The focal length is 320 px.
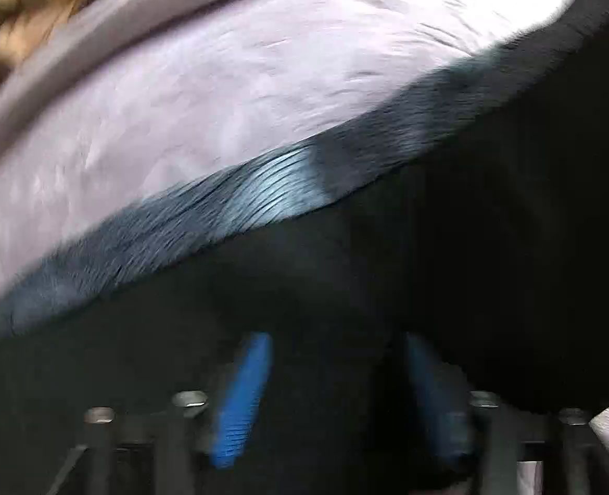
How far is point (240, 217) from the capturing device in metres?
0.16

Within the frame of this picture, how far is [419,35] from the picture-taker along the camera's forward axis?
7.01 inches

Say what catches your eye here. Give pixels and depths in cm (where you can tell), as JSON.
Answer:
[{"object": "black pants", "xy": [516, 237]}, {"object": "ribbed dark-blue waistband", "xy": [251, 206], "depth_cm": 15.9}]

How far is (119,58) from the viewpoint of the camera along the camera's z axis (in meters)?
0.22

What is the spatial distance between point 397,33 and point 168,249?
202 mm

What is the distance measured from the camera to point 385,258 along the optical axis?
0.14m

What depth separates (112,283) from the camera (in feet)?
0.53

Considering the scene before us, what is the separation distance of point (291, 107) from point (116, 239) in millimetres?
129

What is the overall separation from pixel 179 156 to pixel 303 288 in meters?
0.11

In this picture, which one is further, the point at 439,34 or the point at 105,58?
the point at 105,58

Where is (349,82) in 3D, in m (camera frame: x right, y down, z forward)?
(0.025, -0.099, 0.175)

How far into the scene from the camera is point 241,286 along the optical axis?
149 mm

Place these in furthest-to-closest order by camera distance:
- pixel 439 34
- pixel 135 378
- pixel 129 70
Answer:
pixel 129 70 → pixel 439 34 → pixel 135 378

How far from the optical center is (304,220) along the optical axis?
155 millimetres

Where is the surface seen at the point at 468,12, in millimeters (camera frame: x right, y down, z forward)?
(121, -185, 176)

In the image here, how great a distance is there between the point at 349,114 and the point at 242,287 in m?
0.11

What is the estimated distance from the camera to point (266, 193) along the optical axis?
6.27 inches

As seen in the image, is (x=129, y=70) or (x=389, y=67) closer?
(x=389, y=67)
